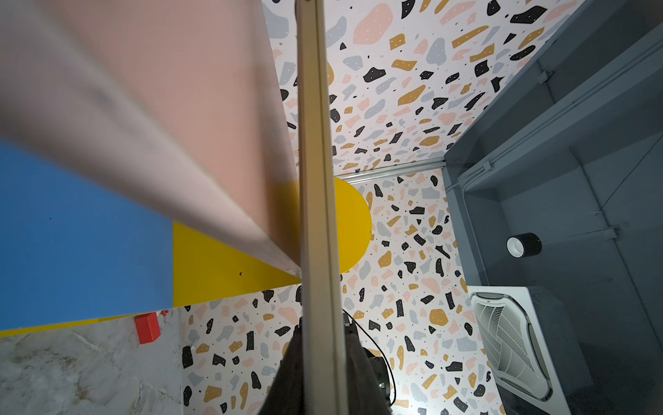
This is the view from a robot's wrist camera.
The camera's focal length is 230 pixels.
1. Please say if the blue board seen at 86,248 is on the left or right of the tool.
left
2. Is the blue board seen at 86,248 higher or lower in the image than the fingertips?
higher
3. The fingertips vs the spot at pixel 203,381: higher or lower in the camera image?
higher
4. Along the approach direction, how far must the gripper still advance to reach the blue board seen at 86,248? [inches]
6.5 in
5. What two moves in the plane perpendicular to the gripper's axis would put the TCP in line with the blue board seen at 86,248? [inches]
left 11.1 in, then down 2.6 in
